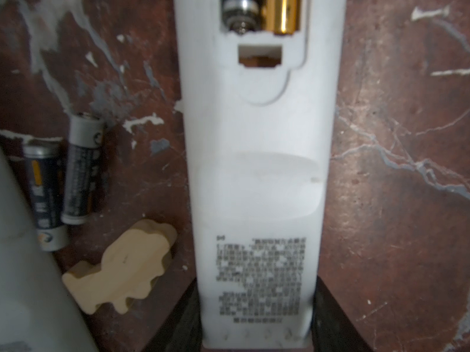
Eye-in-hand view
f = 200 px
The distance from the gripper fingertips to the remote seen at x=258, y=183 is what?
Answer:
~5.7 centimeters
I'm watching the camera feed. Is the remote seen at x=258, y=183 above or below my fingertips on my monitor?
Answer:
above
